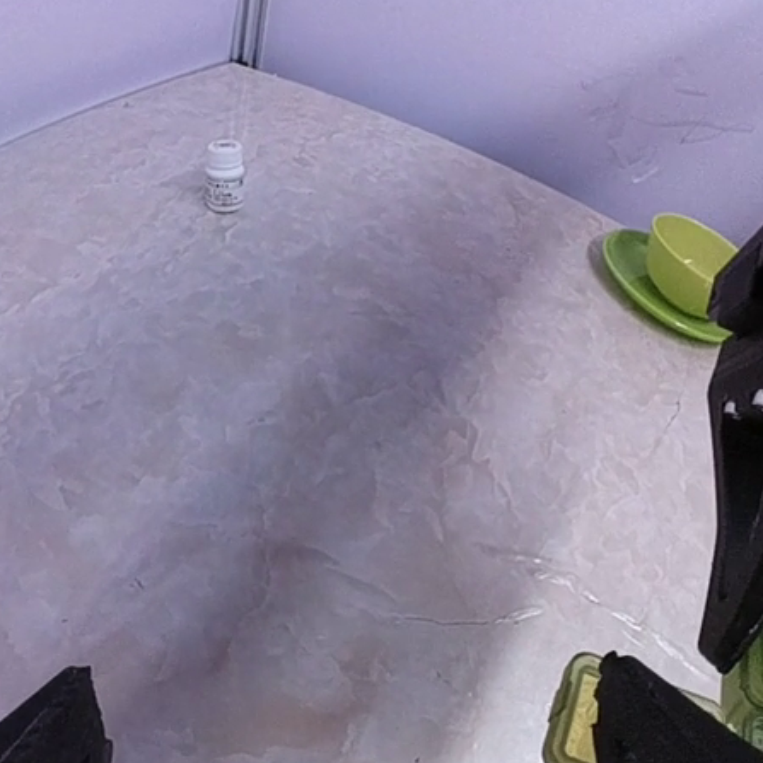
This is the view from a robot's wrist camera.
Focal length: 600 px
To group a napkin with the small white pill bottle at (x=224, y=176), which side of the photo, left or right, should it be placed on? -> Left.
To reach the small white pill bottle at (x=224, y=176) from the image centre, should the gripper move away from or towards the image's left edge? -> Towards.
